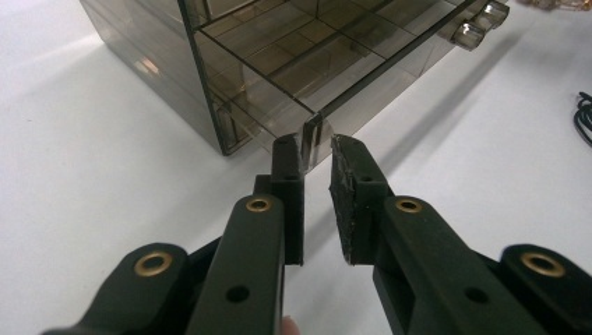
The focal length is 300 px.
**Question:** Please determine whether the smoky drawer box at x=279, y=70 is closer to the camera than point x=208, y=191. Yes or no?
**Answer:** no

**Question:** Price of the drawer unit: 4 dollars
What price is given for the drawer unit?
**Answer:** 4 dollars

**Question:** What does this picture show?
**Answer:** A dark gripper has its two fingers at the corner of an open drawer on a smoky, see-through plastic drawer unit, which sits on a white surface.

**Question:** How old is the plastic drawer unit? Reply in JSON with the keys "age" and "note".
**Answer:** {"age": null, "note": "The photo can't show how old the drawer unit is."}

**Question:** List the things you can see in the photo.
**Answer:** A black gripper, a smoky clear plastic drawer unit, a white surface, part of a dark cable, and a bit of an amber-coloured item at the top edge.

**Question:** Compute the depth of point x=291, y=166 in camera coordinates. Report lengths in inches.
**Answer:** 3.4 inches

